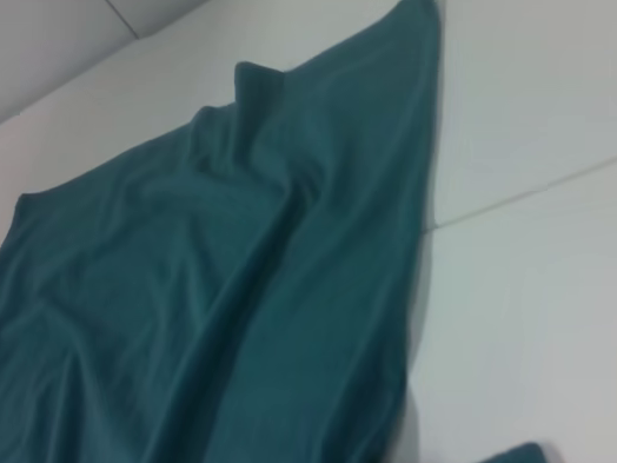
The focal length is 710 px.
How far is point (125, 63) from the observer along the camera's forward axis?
0.967 metres

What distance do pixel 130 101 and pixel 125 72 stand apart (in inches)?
4.21

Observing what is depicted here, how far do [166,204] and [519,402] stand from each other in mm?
386

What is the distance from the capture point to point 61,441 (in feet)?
1.494

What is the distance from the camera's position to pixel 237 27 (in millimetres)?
803

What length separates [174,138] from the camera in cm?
68.9

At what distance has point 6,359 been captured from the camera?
0.583 metres

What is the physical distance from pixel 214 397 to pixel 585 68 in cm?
28.0

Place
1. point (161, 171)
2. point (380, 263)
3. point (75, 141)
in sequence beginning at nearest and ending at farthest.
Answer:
point (380, 263), point (161, 171), point (75, 141)

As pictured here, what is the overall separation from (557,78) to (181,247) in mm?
288

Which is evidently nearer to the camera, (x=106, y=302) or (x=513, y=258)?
(x=513, y=258)

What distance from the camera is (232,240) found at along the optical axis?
50.4cm

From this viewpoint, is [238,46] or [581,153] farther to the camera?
[238,46]

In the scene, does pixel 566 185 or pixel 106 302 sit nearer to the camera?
pixel 566 185

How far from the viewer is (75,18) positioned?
0.990m

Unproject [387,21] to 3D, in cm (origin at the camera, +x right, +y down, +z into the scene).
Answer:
(6.5, -17.0, 58.5)

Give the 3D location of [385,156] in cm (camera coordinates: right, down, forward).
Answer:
(5.0, -4.9, 46.1)

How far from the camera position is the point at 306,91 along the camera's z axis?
591 millimetres

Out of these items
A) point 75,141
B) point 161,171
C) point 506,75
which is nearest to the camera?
point 506,75

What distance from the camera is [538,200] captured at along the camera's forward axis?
35.9 centimetres

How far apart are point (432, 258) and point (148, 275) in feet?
0.819

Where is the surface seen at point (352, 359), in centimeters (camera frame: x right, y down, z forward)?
(2.2, 6.4, 35.2)

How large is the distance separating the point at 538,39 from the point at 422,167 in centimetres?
11.5
